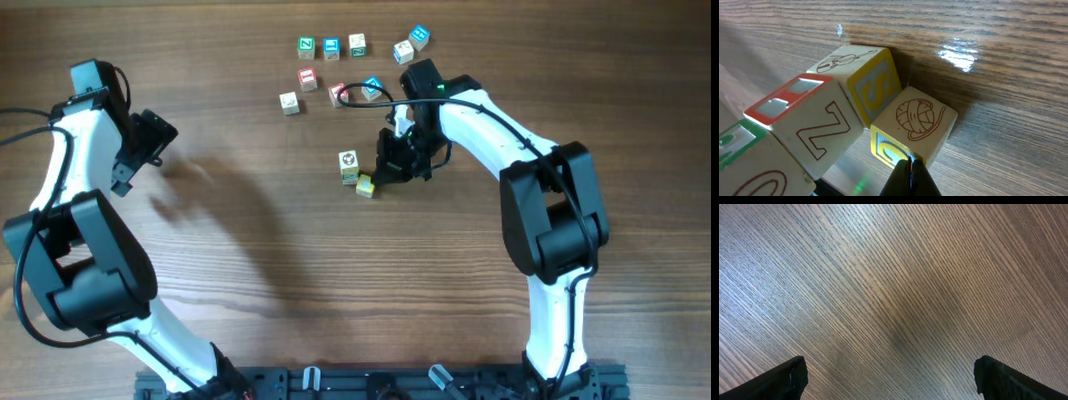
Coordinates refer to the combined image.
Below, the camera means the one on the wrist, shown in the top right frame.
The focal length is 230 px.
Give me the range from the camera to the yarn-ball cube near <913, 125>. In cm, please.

approx. 10.1 cm

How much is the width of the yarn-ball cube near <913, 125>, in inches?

approx. 1.2 in

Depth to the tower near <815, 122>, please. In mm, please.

approx. 86 mm

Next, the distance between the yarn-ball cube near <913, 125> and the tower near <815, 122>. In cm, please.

approx. 4.0 cm

